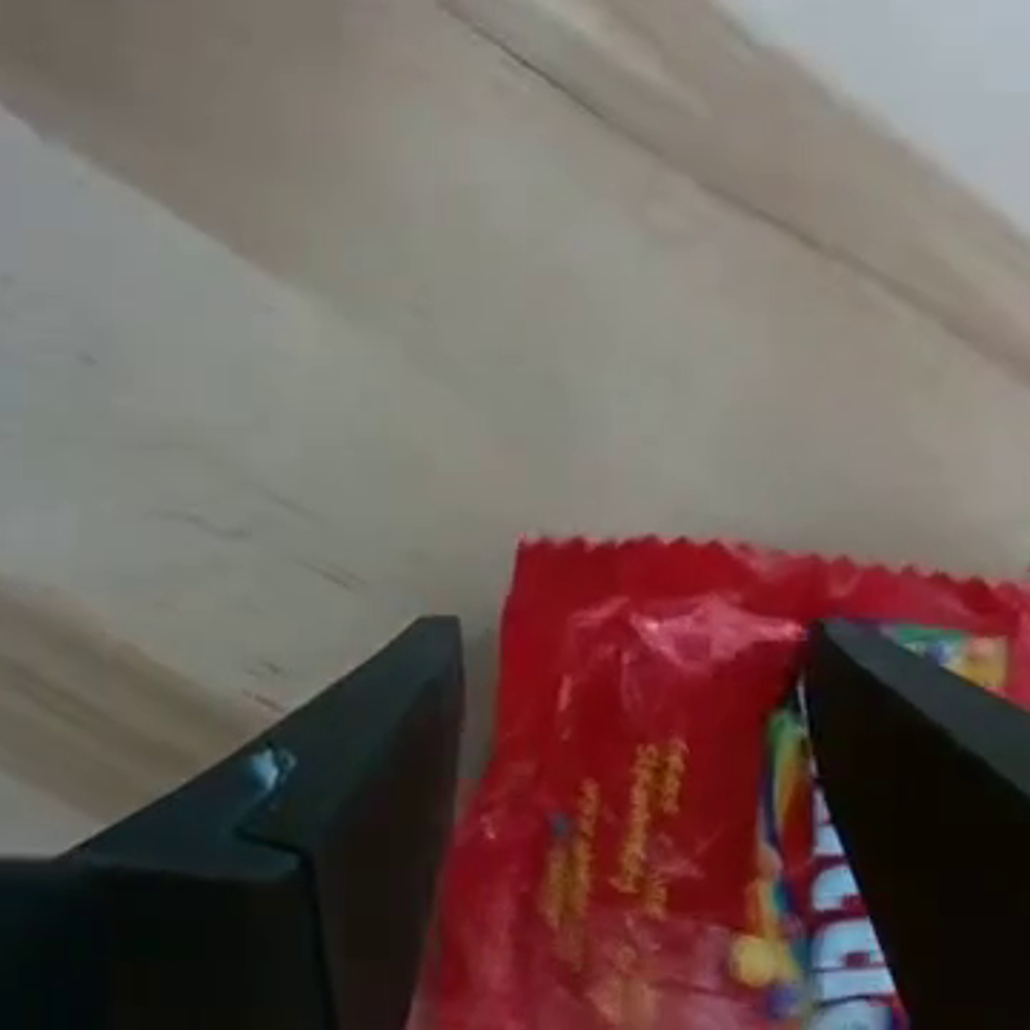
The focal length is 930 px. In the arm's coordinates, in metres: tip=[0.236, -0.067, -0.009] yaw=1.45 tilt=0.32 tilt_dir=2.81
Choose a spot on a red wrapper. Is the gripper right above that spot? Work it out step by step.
Red wrapper: pixel (607, 868)
Going straight down, the gripper lands at: (660, 668)
Offset right in the image ~ -0.007 m
Offset up in the image ~ -0.021 m
Image right, in the arm's axes = (cos(yaw), sin(yaw)) = (cos(1.45), sin(1.45)) = (0.121, 0.993)
Image up, in the arm's axes = (-sin(yaw), cos(yaw)) = (-0.993, 0.121)
Move = offset right * image right + offset up * image up = -0.007 * (0.121, 0.993) + (-0.021) * (-0.993, 0.121) = (0.020, -0.009) m
Target = tip + move = (0.236, -0.067) + (0.020, -0.009) = (0.256, -0.076) m
Length of the move = sqrt(0.020**2 + (-0.009)**2) = 0.022 m
Lined up (within 0.02 m)? 0.022 >= 0.02, so no
